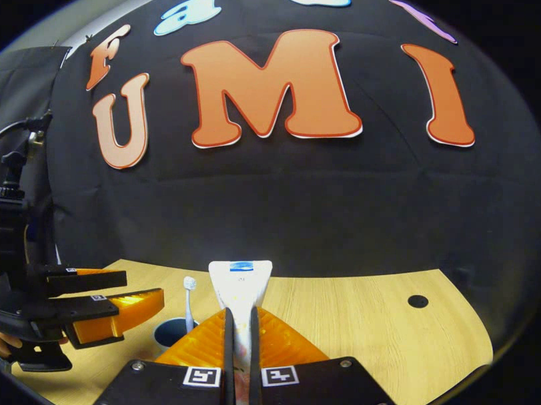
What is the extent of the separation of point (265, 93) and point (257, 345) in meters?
0.435

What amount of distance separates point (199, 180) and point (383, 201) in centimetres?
40.8

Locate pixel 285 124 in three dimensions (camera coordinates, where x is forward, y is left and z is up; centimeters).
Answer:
(39.2, -3.4, 17.1)

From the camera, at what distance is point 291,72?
1.139 ft

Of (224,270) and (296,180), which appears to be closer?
(224,270)

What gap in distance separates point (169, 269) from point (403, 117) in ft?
2.501

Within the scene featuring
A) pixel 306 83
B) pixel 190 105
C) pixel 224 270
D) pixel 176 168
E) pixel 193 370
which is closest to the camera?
pixel 193 370

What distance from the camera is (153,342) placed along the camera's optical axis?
0.272m

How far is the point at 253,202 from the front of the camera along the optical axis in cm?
46.8

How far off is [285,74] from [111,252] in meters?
0.816

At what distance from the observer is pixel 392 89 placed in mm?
318

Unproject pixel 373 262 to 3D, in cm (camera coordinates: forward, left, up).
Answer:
(47.0, -26.2, -15.9)

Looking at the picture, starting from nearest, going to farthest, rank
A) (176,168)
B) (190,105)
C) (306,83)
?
(306,83)
(190,105)
(176,168)

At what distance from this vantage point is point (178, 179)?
480 millimetres

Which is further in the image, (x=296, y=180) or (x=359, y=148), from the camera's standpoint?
(x=296, y=180)

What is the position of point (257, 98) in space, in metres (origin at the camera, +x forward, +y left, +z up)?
(0.379, 0.017, 0.236)

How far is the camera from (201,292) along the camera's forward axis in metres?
0.468

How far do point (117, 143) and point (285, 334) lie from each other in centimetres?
64.2

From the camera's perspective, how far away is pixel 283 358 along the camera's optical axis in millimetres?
72

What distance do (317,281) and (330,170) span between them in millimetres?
309

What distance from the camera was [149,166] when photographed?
481 mm

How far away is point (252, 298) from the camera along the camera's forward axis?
13.4cm

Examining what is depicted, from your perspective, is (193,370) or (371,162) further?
(371,162)
